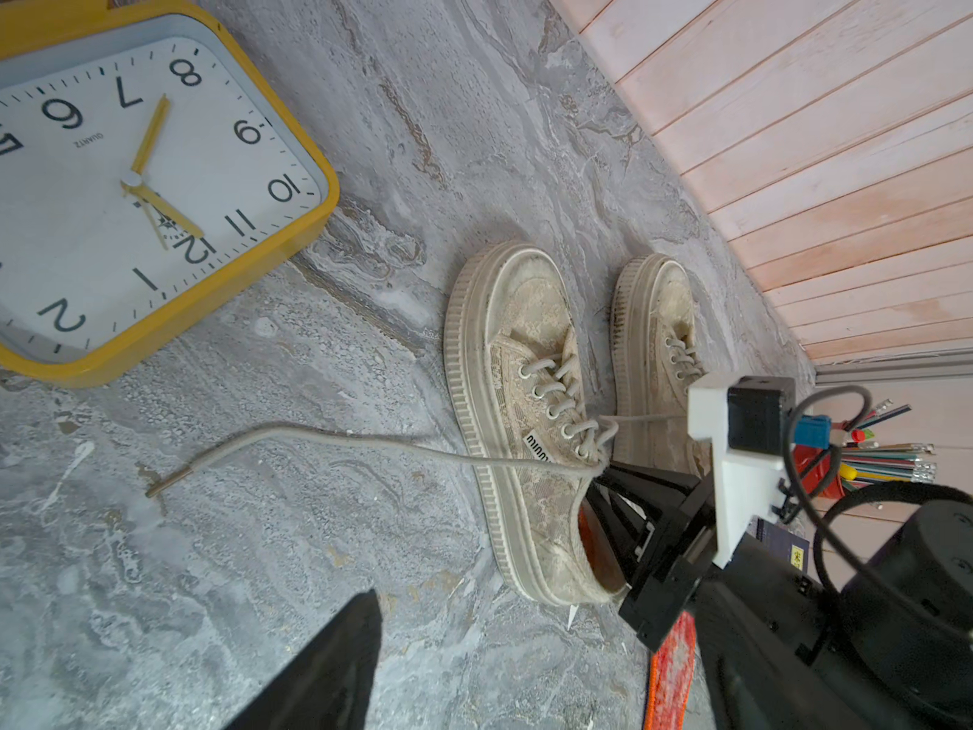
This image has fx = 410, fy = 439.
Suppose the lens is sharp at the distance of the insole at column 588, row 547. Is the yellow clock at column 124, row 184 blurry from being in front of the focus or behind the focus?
in front of the focus

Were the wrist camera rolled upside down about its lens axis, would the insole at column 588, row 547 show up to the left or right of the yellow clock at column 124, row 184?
left

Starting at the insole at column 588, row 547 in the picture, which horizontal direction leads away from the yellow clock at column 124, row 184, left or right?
right

